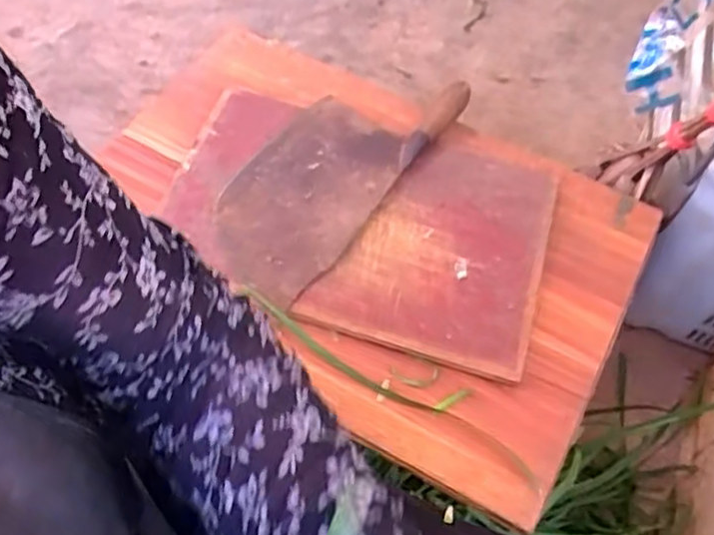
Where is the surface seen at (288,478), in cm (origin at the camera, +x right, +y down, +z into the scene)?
(-2.8, 8.7, 28.7)

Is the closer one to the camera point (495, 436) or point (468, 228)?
point (495, 436)

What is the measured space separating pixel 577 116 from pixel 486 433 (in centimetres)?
103.9

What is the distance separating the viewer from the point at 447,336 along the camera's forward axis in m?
0.66

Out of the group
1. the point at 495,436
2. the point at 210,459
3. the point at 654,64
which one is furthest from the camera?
the point at 654,64

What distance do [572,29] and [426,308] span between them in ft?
4.21

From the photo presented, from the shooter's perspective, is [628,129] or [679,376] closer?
[679,376]

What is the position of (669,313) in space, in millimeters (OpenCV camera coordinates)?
(447, 67, 1032)

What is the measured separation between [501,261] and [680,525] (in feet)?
1.43

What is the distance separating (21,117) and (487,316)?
50.7 cm

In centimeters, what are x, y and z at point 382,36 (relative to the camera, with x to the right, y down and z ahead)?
(5.4, -48.3, 148.1)

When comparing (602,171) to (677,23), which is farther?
(602,171)

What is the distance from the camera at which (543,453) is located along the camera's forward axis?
0.63m

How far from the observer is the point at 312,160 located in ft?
2.48

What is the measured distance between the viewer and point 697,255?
922mm

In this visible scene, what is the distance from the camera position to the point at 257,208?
70.5cm

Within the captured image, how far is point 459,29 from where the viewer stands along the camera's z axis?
5.478 ft

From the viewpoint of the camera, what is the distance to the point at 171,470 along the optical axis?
0.33 meters

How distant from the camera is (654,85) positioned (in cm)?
82.9

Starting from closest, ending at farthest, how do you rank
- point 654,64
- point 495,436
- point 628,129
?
point 495,436 < point 654,64 < point 628,129

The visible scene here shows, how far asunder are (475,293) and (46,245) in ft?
1.66

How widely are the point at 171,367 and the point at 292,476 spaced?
2.83 inches

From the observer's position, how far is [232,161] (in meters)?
0.76
